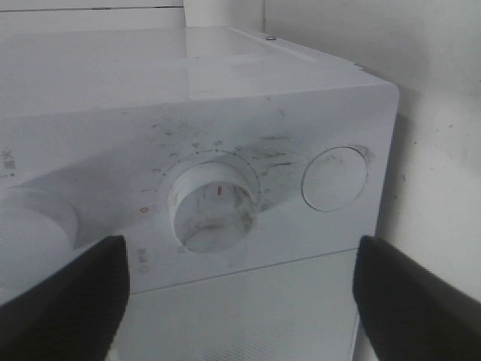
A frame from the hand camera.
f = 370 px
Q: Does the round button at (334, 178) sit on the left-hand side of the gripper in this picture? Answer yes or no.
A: No
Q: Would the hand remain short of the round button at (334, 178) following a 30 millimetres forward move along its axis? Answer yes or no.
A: Yes
